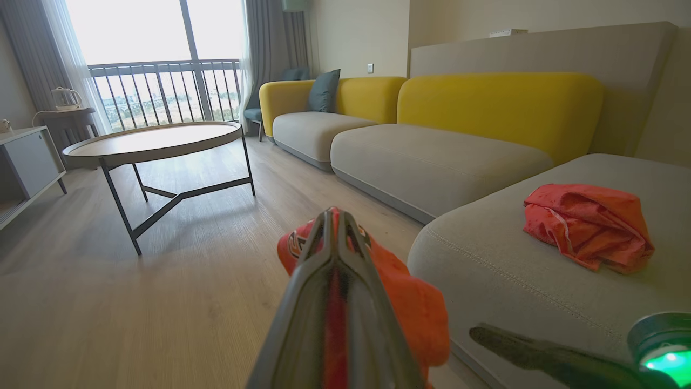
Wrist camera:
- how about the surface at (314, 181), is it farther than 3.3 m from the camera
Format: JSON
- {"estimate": false}
